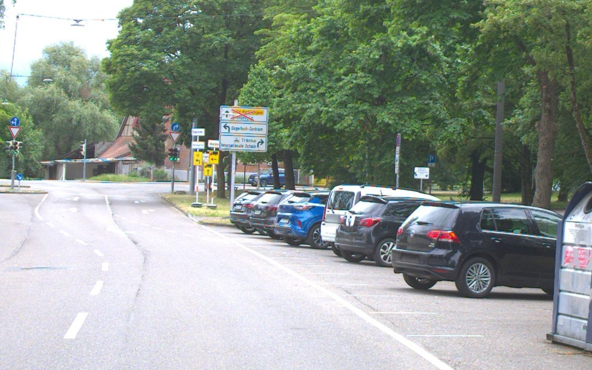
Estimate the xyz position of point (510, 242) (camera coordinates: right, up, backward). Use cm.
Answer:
(321, -86, -2215)

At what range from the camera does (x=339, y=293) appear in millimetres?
21431

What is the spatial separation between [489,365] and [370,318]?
4563 millimetres

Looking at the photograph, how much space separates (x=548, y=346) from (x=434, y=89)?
36.1 m

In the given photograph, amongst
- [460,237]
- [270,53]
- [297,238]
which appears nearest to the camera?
[460,237]

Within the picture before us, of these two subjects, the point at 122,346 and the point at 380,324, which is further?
the point at 380,324

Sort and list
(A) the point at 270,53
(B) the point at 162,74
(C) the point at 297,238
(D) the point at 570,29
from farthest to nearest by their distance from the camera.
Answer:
(B) the point at 162,74 → (A) the point at 270,53 → (C) the point at 297,238 → (D) the point at 570,29

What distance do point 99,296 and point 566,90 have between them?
1749cm

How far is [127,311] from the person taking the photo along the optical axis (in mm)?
18598

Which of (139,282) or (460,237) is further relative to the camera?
(139,282)

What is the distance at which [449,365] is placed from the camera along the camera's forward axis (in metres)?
13.0

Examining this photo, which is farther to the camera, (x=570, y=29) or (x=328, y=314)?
(x=570, y=29)

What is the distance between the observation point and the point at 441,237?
22079mm

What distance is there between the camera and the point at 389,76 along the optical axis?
50.8m

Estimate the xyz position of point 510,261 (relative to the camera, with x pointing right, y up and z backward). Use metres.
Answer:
(3.22, -1.15, -22.24)

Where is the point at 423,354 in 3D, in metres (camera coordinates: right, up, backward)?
(1.19, -1.58, -13.84)

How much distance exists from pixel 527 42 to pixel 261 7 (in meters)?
45.2

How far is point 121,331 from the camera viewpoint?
16.1 m

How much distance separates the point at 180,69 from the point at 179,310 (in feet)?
197

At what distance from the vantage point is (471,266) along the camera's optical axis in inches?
861

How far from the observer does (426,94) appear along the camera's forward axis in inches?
2014

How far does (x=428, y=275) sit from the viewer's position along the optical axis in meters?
22.3

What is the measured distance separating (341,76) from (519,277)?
3069cm
